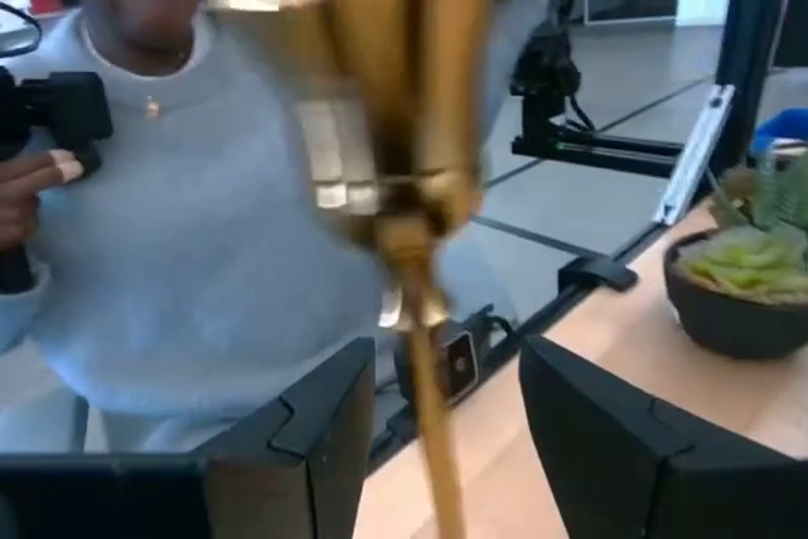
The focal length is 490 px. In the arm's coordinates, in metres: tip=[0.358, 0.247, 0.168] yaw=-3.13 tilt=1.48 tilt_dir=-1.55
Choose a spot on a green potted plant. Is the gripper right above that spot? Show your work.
Green potted plant: pixel (772, 270)
Where the gripper would land: below the picture
Error right in the picture: about 0.198 m
Error up in the picture: about 0.165 m
Picture right, in the arm's axes = (cos(yaw), sin(yaw)) = (cos(-3.13), sin(-3.13)) = (-1.000, -0.012)
Picture up, in the arm's axes = (-sin(yaw), cos(yaw)) = (0.012, -1.000)
Move = error right * picture right + error up * picture up = 0.198 * (-1.000, -0.012) + 0.165 * (0.012, -1.000) = (-0.196, -0.167) m
New position = tip + move = (0.358, 0.247) + (-0.196, -0.167) = (0.162, 0.080) m
Length of the move = sqrt((-0.196)^2 + (-0.167)^2) = 0.257 m
Lined up (within 0.02 m)? 0.257 >= 0.02, so no
